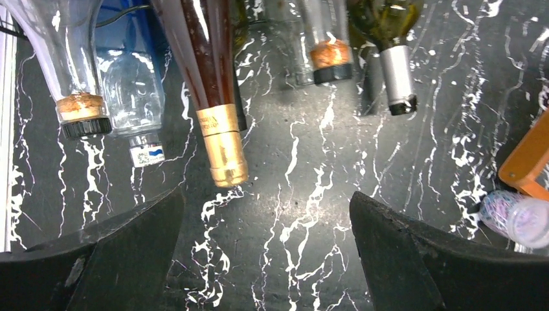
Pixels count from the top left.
Operator: If the gripper drifted off the black cap near [79, 129] and ended up over the bottle near [195, 19], which way did it drift, left or right?
Robot: Right.
Operator: In a photo editor, should I drag the bottle near [195, 19] right or left to bring it horizontally closer to the black cap near [79, 129]?
Robot: Left.
